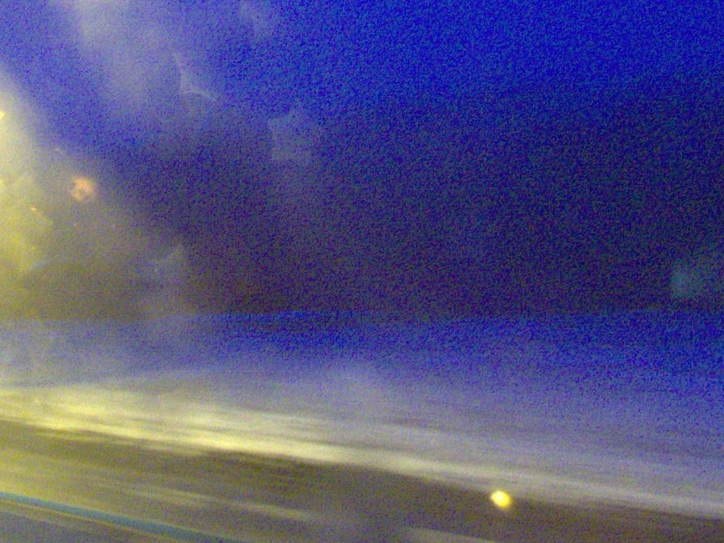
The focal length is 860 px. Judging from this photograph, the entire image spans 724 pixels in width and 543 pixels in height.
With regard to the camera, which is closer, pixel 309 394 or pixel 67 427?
pixel 67 427

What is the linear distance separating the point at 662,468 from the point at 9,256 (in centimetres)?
6665

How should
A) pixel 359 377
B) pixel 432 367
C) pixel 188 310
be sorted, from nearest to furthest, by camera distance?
pixel 359 377
pixel 432 367
pixel 188 310

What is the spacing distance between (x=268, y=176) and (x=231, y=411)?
10.8 meters

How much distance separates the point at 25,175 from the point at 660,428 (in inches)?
376

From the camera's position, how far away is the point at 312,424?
1079 centimetres

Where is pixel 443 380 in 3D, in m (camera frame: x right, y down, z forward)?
(1.40, 1.89, 15.62)

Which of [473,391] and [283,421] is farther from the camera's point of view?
[473,391]

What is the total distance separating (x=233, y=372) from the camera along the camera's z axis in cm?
1835

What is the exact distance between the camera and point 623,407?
1263 cm

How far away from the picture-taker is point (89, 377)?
17904 mm

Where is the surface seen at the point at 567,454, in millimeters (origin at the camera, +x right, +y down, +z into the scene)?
(1998, 1779, 8929)

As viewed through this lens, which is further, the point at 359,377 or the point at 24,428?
the point at 359,377

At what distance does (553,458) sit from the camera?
859 cm

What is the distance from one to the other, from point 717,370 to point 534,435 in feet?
28.2

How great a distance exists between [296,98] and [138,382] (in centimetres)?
1563

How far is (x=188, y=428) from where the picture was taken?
9.63m

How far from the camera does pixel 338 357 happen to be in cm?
2167

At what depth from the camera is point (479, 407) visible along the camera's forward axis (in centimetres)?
1247

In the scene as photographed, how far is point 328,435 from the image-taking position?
9.62 metres

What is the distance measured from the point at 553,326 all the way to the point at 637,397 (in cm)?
2197

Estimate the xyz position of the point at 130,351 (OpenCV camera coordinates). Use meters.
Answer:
(-6.93, 2.32, 25.00)

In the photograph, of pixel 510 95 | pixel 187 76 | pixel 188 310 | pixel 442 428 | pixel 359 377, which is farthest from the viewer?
pixel 188 310
